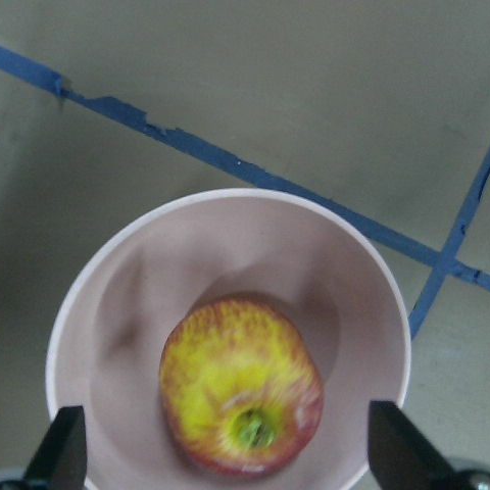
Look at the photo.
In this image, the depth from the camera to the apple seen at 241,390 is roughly 7.7 inches.
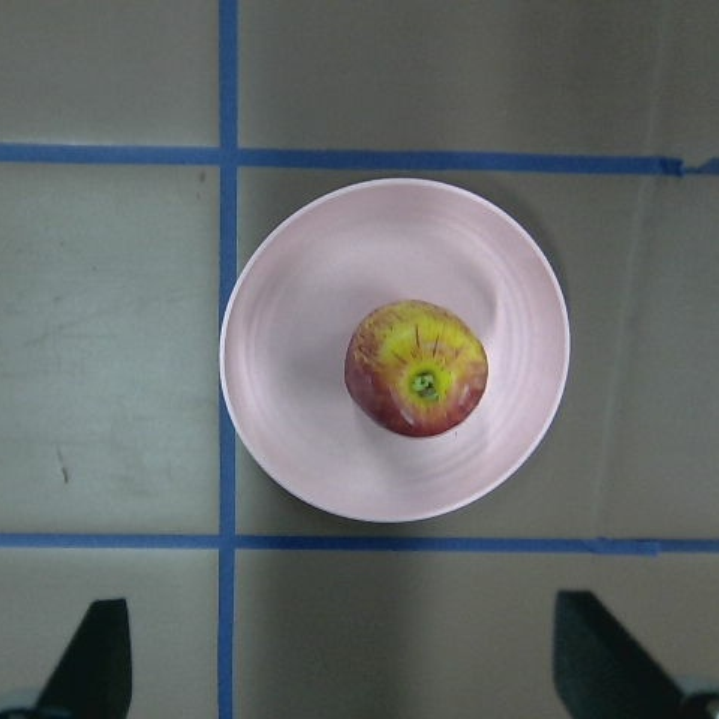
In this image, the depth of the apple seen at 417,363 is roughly 13.5 inches.
